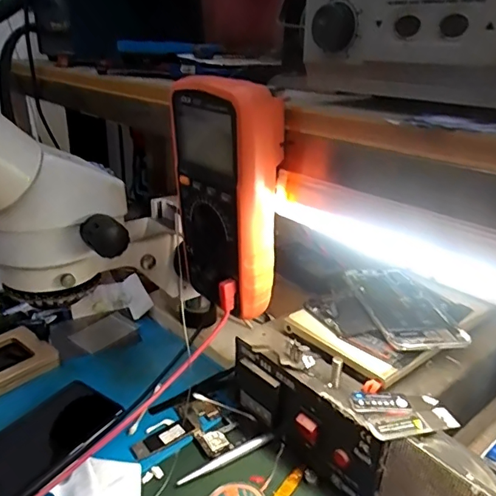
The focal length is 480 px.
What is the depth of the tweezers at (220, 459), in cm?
41.9
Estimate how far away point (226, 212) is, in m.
0.348
